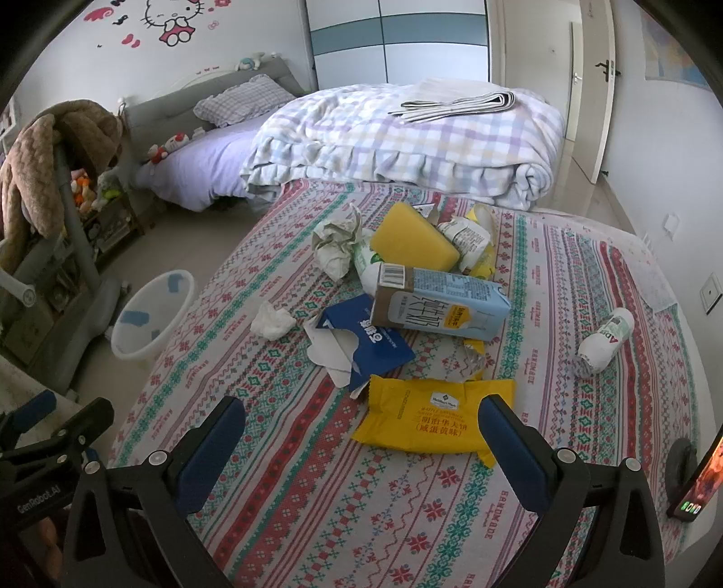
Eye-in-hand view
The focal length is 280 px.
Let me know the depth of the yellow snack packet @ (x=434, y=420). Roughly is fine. The depth is 195 millimetres.
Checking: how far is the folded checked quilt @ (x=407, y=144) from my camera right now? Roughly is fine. 387 millimetres from the camera.
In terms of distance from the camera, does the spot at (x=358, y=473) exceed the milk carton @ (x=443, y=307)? nope
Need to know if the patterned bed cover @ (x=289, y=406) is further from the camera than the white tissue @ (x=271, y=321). nope
